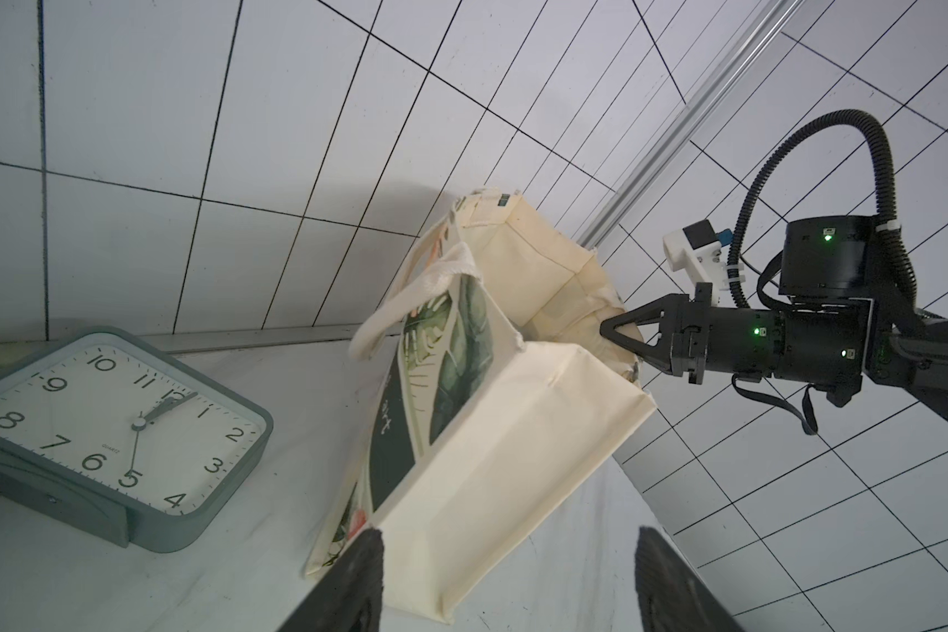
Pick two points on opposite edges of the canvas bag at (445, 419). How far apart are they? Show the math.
Actual size ≈ 37.9 cm
Edge pixels: (307, 563), (597, 262)
Size in pixels = √((597 − 307)² + (563 − 262)²) = 418 px
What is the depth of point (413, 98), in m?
0.338
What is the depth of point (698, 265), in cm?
34.8
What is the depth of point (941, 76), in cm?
45.2
